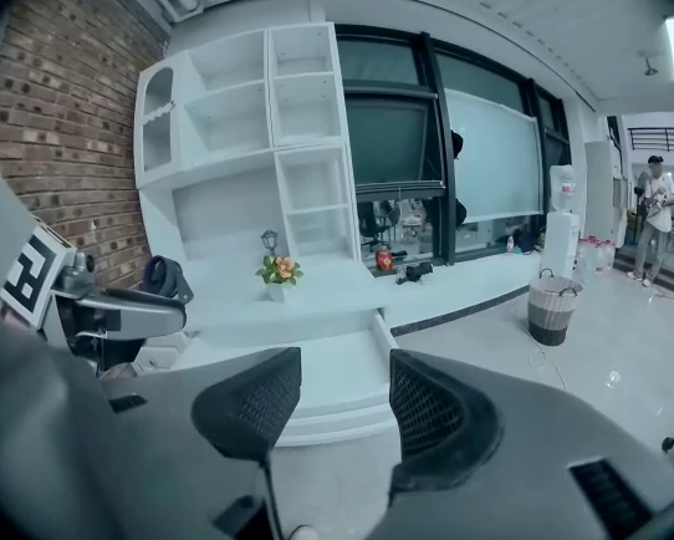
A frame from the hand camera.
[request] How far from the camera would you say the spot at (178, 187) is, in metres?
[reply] 0.84 meters
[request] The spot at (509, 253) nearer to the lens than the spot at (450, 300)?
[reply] no
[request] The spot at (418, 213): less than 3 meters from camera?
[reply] yes
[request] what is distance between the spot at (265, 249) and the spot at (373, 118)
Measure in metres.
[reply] 1.28 meters
